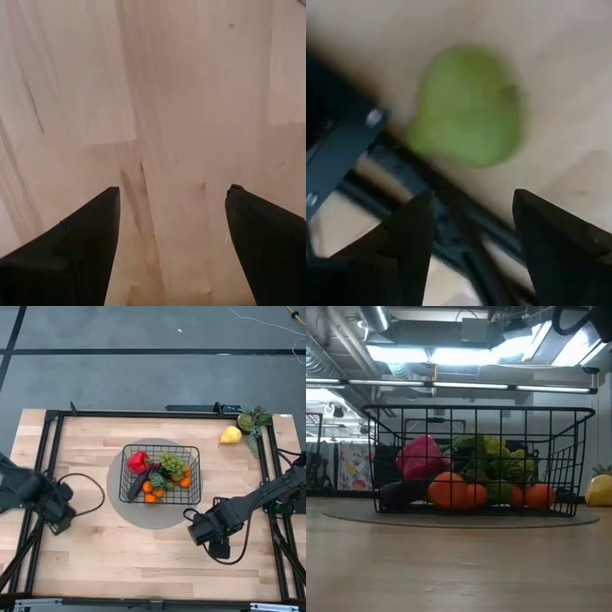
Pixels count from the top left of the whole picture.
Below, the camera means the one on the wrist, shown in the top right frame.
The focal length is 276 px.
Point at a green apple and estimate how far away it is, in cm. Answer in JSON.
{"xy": [466, 106], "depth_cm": 20.2}
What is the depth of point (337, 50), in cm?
21.1
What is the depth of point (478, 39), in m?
0.205
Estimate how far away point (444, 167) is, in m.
0.263
